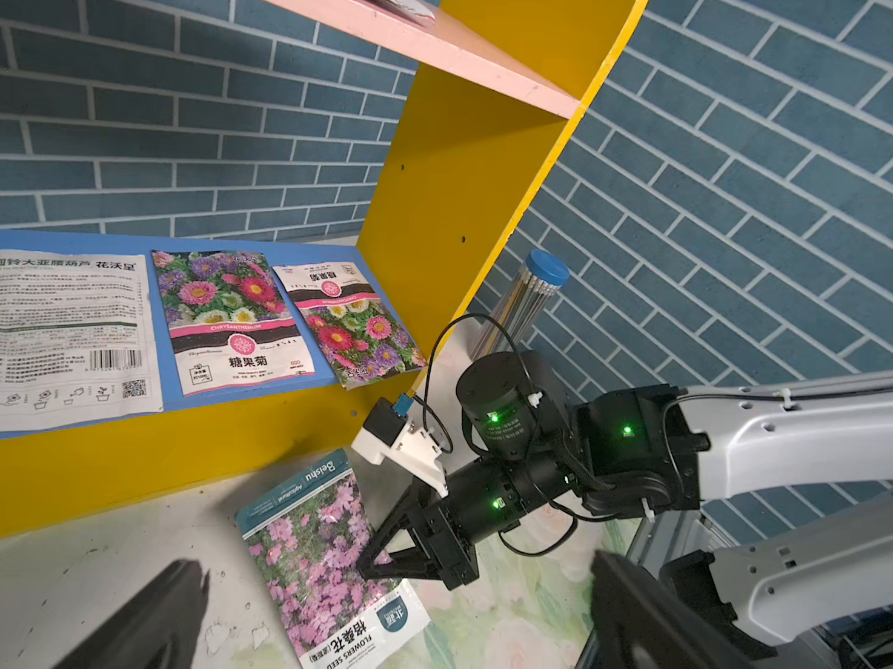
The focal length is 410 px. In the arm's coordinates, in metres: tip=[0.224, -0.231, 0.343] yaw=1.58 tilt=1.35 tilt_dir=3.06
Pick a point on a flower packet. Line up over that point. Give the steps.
Flower packet: pixel (350, 619)
Spot straight below the gripper: below the picture
Gap right in the picture ≈ 0.084 m
Gap up in the picture ≈ 0.081 m
Picture right, in the arm's axes = (cos(yaw), sin(yaw)) = (cos(1.58), sin(1.58)) = (-0.009, 1.000)
Picture up, in the arm's axes = (-sin(yaw), cos(yaw)) = (-1.000, -0.009)
Move = gap right × picture right + gap up × picture up = 0.084 × (-0.009, 1.000) + 0.081 × (-1.000, -0.009) = (-0.082, 0.083) m
New position = tip + move = (0.224, -0.231) + (-0.082, 0.083) = (0.142, -0.148) m
Length of the move = √((-0.082)² + 0.083²) = 0.117 m
Already lined up (within 0.02 m)? 0.117 ≥ 0.02, so no
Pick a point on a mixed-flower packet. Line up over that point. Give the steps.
Mixed-flower packet: pixel (237, 342)
Spot straight below the gripper: below the picture
Gap right in the picture ≈ -0.078 m
Gap up in the picture ≈ 0.236 m
Picture right, in the arm's axes = (cos(yaw), sin(yaw)) = (cos(1.58), sin(1.58)) = (-0.009, 1.000)
Picture up, in the arm's axes = (-sin(yaw), cos(yaw)) = (-1.000, -0.009)
Move = gap right × picture right + gap up × picture up = -0.078 × (-0.009, 1.000) + 0.236 × (-1.000, -0.009) = (-0.235, -0.080) m
New position = tip + move = (0.224, -0.231) + (-0.235, -0.080) = (-0.011, -0.311) m
Length of the move = √((-0.235)² + (-0.080)²) = 0.248 m
Already lined up (within 0.02 m)? 0.248 ≥ 0.02, so no
